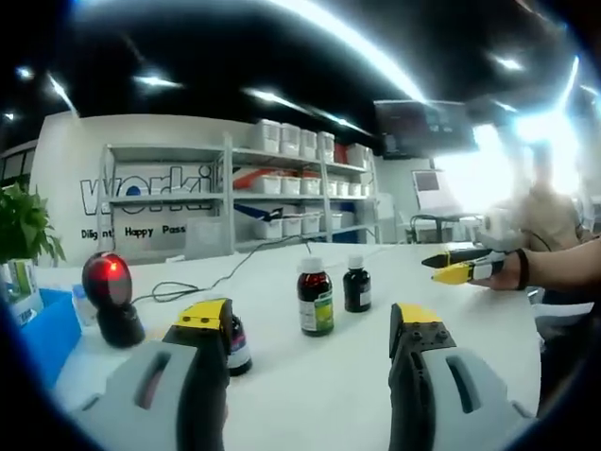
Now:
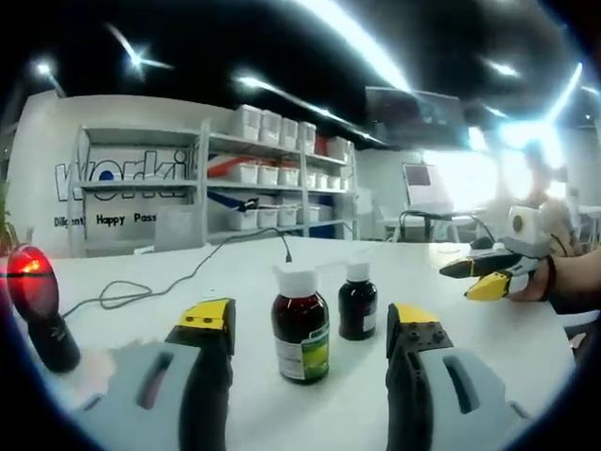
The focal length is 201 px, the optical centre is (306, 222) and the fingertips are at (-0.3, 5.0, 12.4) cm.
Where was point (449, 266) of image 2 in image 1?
[430, 258]
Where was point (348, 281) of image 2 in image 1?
[349, 269]
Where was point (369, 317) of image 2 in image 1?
[364, 294]
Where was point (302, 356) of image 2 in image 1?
[315, 311]
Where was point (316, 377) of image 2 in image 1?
[324, 330]
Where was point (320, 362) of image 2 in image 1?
[327, 318]
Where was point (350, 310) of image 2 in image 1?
[351, 290]
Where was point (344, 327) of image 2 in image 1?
[348, 303]
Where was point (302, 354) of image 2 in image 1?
[315, 310]
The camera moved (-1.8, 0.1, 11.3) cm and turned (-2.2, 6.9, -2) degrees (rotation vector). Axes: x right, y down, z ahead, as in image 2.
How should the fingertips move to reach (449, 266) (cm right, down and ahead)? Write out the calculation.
Same point in image 1: (430, 258)
Lens distortion: too large to triangulate
Depth: about 22.2 cm
Right of the camera: about 19.8 cm
Down from the camera: about 6.0 cm
From the fingertips = (right, down, depth) - fingertips = (19.8, 6.0, 22.2) - (-0.3, 5.0, 12.4) = (20.1, 1.0, 9.8) cm
Between the fingers? no
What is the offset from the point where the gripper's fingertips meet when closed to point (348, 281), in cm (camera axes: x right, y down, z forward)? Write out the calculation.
Same point in image 1: (349, 269)
Lens distortion: small
Without the rotation = (349, 269) rotated by (2.2, -6.9, 2) degrees = (322, 261)
Disparity in x = 322 - 348 = -26 px
Pixels from centre = 322 - 306 = 16 px
Depth = (focal length * move right - pixels from centre * move ahead) / disparity = (201 * (-1.8) - 16 * 11.3) / (-26) = (-361.8 - 180.8) / (-26) = -542.6 / (-26) = 20.9 cm
Right of the camera: about 4.6 cm
Down from the camera: about 6.4 cm
From the fingertips = (right, down, depth) - fingertips = (4.6, 6.4, 20.9) - (-0.3, 5.0, 12.4) = (4.9, 1.4, 8.5) cm
Between the fingers? no
